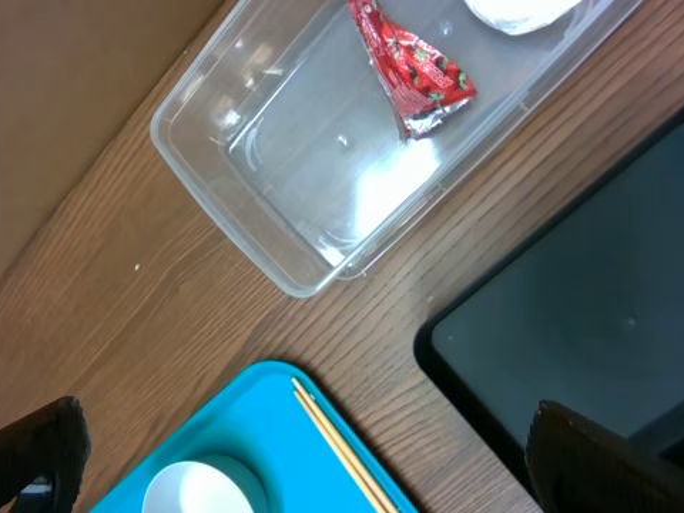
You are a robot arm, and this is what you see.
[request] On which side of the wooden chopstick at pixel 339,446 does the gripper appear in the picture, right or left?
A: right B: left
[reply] B
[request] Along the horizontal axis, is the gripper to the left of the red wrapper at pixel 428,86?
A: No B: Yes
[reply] B
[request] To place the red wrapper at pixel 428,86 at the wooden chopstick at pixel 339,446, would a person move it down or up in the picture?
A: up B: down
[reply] B
